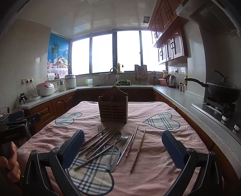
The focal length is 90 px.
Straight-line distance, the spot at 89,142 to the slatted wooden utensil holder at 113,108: 18.4 cm.
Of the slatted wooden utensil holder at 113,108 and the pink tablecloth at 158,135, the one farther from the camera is the slatted wooden utensil holder.
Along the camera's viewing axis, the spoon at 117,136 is 35.0 cm out.
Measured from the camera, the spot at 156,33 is 132.8 cm away.
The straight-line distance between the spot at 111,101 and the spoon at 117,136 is 15.3 cm.
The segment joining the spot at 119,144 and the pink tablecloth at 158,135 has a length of 14.7 cm.
